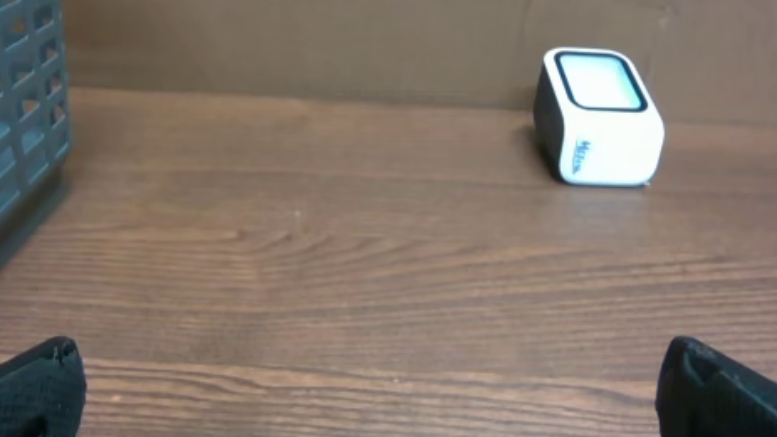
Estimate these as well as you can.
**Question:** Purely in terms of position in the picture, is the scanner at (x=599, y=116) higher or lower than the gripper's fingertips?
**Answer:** The scanner at (x=599, y=116) is higher in the picture.

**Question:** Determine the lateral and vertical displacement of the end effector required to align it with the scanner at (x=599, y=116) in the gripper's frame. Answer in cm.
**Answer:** The gripper should go 19.9 centimetres right and 8.6 centimetres down.

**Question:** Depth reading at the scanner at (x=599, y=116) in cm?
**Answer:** 45.8 centimetres, roughly.

